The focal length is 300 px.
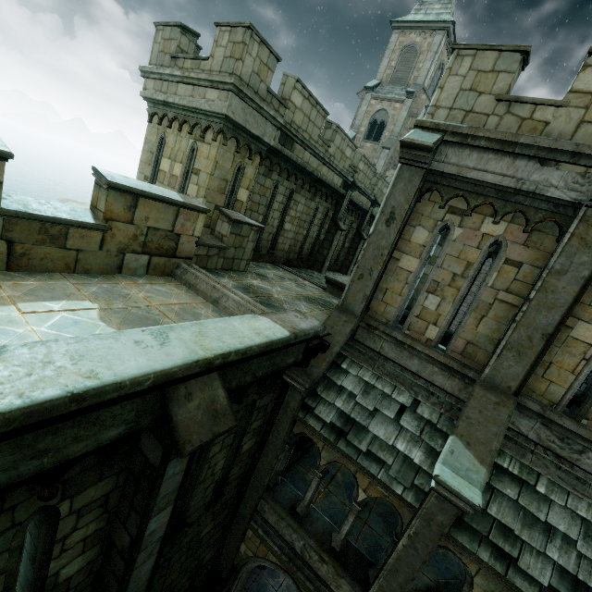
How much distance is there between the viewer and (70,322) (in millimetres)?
4047

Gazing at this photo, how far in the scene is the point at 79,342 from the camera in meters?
2.79

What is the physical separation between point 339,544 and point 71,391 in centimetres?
674

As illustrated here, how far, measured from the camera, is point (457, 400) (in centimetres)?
603

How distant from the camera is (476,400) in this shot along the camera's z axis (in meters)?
5.45

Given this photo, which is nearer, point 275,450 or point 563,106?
point 563,106

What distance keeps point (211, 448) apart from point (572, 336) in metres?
6.56

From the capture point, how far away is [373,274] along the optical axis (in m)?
6.67

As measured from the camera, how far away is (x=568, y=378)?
5199 mm

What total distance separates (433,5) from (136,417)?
39281 millimetres

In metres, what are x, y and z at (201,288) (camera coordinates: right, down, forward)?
(-2.12, -0.18, 6.63)

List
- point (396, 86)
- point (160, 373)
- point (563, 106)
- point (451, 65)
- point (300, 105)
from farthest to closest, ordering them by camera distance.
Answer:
point (396, 86)
point (300, 105)
point (451, 65)
point (563, 106)
point (160, 373)

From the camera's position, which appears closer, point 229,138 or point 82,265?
point 82,265

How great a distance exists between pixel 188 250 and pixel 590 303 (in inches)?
317

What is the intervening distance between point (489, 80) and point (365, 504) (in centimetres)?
865

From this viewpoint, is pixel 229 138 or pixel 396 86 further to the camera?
pixel 396 86

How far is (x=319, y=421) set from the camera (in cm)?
630

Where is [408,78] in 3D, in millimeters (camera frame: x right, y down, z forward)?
(10412, -20181, 27422)

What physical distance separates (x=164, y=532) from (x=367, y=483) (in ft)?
12.6

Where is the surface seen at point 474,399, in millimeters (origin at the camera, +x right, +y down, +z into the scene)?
(3292, 1907, 5473)

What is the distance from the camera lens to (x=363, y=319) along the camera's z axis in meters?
6.91

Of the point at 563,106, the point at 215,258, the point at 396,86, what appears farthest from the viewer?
the point at 396,86

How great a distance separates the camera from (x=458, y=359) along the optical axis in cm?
608
